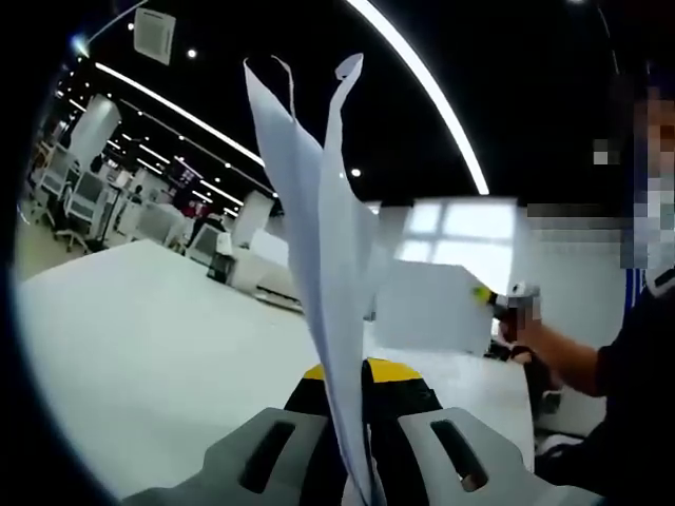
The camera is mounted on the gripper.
Prompt: Which one is closer to the lens, pixel <450, 102> or pixel <473, 235>, in this image? Reply in plain English.
Response: Pixel <450, 102> is closer.

Prompt: checking depth order, pixel <423, 213> or pixel <406, 86> nearer the camera? Reply in plain English.
Response: Pixel <406, 86>, I think.

Prompt: In terms of distance to the camera, which is greater: pixel <543, 296> or pixel <190, 152>? Reply in plain English.
Response: Looks like pixel <190, 152>.

Prompt: How distant is pixel <423, 213> from pixel <190, 152>? Reply in plain English.
Response: Around 5.62 meters.

Prompt: Let me know the depth of pixel <432, 149>. Reply in plain English.
Response: 2.65 meters.

